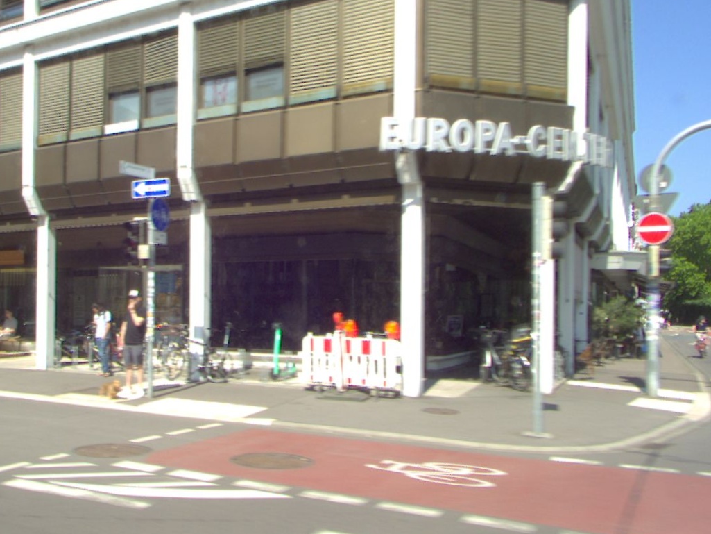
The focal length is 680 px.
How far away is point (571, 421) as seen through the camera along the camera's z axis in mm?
10718

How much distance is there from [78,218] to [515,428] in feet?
36.5

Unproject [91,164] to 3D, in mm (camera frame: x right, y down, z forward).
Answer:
(-6011, -2272, 14968)

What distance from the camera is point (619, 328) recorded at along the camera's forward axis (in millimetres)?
25654

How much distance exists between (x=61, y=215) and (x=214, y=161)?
5331mm

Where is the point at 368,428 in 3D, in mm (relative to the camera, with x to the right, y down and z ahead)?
(170, 2146, 9486)

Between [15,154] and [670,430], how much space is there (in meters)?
14.7

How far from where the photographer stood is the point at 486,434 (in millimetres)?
9420

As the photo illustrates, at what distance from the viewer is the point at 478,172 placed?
12915 mm

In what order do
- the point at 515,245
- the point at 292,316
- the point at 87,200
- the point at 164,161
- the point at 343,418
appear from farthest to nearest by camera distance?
the point at 515,245
the point at 292,316
the point at 87,200
the point at 164,161
the point at 343,418

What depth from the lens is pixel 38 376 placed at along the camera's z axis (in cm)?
1455

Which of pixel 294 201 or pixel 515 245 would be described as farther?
pixel 515 245

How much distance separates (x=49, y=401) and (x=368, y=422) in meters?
5.73

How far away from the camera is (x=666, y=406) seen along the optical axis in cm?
1345

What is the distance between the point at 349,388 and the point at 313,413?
6.81 ft

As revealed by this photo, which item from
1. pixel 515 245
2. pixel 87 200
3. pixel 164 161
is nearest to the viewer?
pixel 164 161

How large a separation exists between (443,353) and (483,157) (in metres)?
5.52

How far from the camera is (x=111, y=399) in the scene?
1155cm

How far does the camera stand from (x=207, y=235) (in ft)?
47.4

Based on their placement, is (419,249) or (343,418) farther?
(419,249)

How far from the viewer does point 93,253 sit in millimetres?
18966

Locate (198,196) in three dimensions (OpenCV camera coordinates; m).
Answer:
(-3.32, -1.44, 14.19)

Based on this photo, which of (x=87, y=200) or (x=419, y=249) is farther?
(x=87, y=200)
